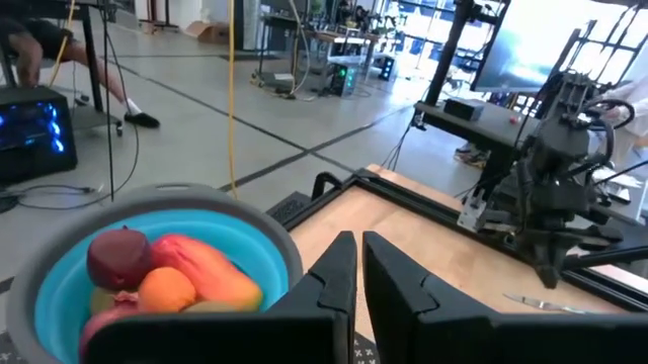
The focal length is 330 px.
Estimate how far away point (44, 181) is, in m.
2.002
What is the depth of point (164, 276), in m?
0.253
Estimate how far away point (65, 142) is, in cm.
208.5
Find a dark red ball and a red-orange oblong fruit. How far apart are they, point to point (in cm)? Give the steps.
Dark red ball: pixel (117, 256), depth ≈ 24.1 cm
Red-orange oblong fruit: pixel (208, 265), depth ≈ 28.7 cm
Difference across the image ≈ 5.3 cm
Depth difference = 28.7 − 24.1 = 4.6 cm
Total distance = √(difference across the image² + depth difference²) = √(5.3² + 4.6²) = 7.0 cm
